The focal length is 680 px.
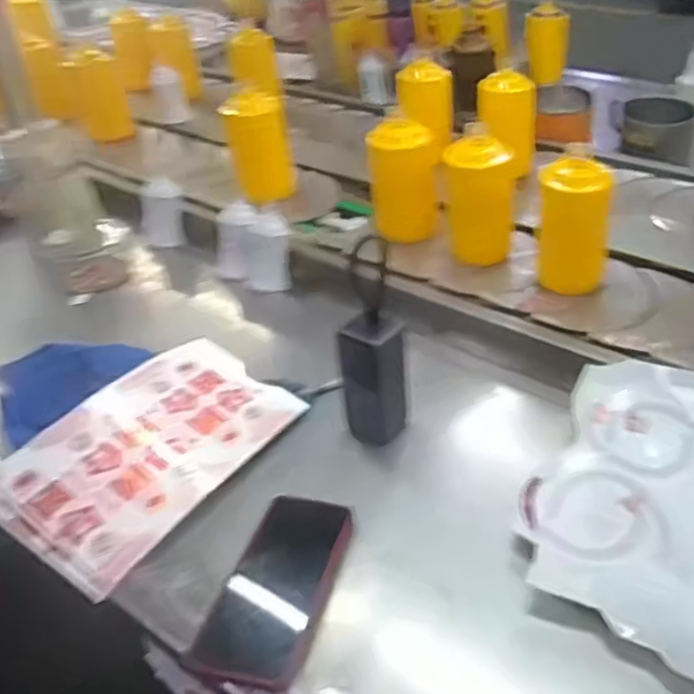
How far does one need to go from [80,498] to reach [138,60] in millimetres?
1276

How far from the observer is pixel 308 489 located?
69.4cm

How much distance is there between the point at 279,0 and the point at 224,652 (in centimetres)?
140.3

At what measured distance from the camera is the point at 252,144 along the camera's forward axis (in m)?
1.078

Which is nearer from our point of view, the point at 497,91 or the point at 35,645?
the point at 497,91

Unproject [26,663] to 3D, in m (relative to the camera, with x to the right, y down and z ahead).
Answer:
(-0.639, 0.642, 1.551)

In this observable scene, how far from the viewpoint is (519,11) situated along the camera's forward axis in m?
1.501

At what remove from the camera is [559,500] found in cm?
59.9

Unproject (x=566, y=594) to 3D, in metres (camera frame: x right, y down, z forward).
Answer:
(0.181, 0.203, 0.548)

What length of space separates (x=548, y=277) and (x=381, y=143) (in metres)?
0.300

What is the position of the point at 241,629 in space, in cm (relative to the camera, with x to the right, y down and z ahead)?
(-8.3, 23.3, 59.8)

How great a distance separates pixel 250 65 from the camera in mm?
1438

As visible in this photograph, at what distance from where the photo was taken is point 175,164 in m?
1.454

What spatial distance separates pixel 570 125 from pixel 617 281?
539 millimetres

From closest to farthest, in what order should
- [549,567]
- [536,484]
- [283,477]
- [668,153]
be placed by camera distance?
[549,567]
[536,484]
[283,477]
[668,153]

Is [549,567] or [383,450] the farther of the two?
[383,450]

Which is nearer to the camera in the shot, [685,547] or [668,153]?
[685,547]

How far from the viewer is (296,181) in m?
1.201

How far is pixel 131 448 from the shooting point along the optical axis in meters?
0.694

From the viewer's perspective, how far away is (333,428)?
28.69 inches

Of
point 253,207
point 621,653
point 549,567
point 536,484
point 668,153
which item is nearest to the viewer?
point 621,653

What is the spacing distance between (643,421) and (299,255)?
0.541 m

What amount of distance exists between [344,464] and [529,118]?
0.694m
